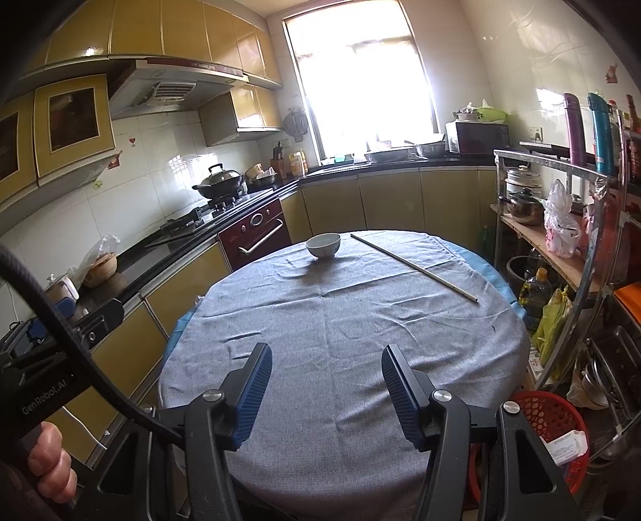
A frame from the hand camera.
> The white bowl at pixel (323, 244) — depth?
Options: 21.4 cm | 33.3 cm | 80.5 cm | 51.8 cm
80.5 cm
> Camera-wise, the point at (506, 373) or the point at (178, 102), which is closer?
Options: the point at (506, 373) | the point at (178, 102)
the point at (506, 373)
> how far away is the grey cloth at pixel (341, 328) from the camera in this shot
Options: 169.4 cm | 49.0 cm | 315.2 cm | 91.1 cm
49.0 cm
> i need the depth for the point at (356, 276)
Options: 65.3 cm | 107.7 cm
65.3 cm
